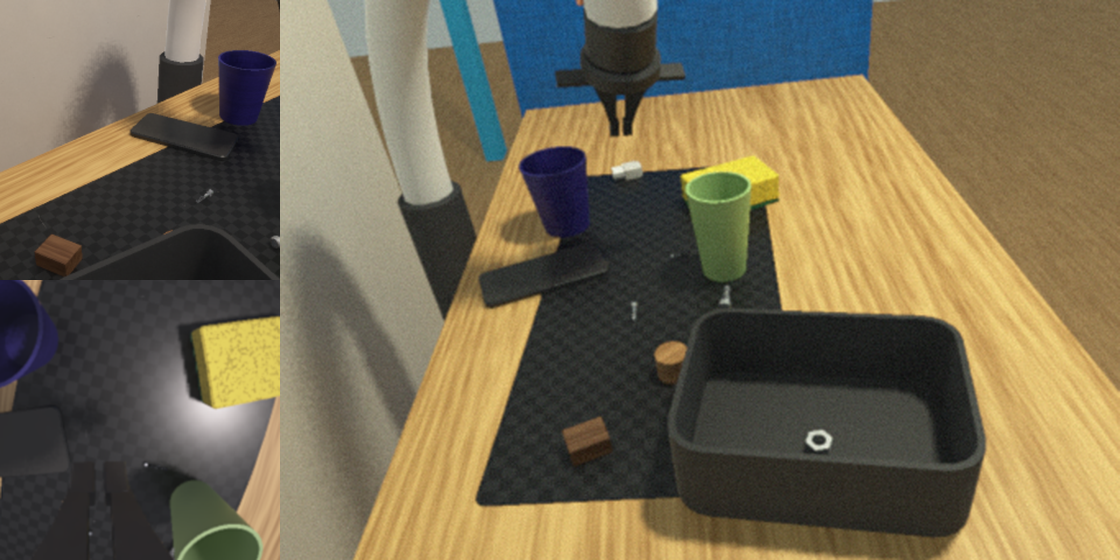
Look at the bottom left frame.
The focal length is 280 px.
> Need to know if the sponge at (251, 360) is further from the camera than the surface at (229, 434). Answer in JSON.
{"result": false}
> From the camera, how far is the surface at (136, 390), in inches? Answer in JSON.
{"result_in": 10.9}
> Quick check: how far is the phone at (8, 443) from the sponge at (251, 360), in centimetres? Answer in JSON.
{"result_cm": 25.4}
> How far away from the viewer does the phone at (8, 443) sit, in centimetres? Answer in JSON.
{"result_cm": 27.2}
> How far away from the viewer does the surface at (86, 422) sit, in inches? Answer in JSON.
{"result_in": 11.0}
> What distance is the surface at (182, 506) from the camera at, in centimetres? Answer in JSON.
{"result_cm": 25.0}
